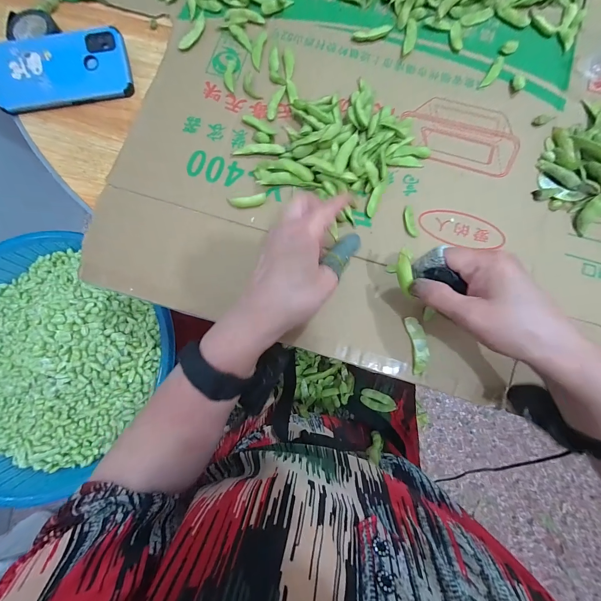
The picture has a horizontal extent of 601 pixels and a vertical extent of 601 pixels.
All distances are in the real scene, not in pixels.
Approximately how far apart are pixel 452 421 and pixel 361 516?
2.925 feet

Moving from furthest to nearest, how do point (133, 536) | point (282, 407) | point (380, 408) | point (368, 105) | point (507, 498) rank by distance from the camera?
1. point (507, 498)
2. point (380, 408)
3. point (282, 407)
4. point (368, 105)
5. point (133, 536)

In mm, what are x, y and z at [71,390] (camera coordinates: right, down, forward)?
(-346, 136, 422)

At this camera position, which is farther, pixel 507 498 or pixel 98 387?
pixel 507 498

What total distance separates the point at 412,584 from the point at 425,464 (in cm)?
89.4

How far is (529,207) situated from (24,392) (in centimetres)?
75.2

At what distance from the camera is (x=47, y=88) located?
34.2 centimetres

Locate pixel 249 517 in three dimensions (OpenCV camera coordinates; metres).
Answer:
(-0.036, 0.152, 0.196)

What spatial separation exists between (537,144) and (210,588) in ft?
1.666

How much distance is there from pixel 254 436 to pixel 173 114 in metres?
0.435

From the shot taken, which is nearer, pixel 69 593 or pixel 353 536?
pixel 69 593

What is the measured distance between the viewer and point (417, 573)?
0.635 ft

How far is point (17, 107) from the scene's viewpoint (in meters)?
0.344

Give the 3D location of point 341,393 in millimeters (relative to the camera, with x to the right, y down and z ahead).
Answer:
(71, 161, 485)

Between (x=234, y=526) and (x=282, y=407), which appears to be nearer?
(x=234, y=526)

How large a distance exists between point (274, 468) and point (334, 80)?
1.461 feet

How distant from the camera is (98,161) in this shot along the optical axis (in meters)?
0.344

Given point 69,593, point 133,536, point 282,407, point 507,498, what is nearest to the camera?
point 69,593

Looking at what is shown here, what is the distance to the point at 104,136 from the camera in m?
0.347

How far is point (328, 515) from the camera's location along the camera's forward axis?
21.3 centimetres

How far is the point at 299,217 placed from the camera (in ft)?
0.763

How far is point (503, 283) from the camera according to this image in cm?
20.3

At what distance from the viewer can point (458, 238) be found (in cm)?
31.8
